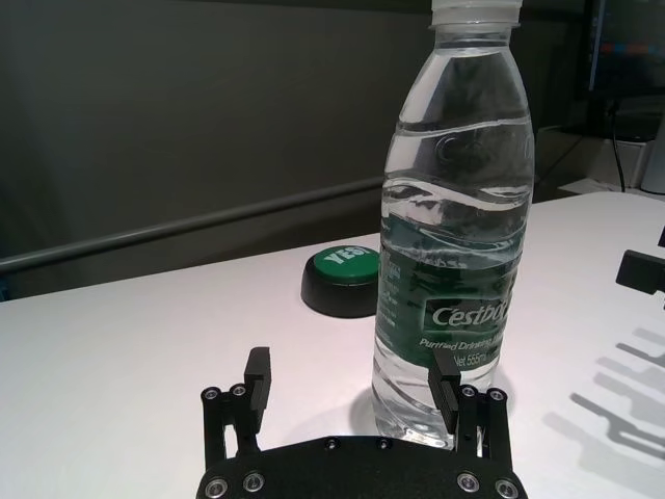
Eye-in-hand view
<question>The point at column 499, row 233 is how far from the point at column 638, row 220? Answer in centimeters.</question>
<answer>roughly 51.1cm</answer>
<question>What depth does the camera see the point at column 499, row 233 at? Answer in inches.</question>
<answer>roughly 6.5in</answer>
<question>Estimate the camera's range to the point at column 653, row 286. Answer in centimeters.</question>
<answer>roughly 20.0cm</answer>
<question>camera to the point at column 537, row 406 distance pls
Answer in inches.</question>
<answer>roughly 10.0in</answer>
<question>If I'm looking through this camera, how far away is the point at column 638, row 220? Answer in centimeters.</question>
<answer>roughly 54.1cm</answer>
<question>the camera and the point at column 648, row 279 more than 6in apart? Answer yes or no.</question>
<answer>yes</answer>
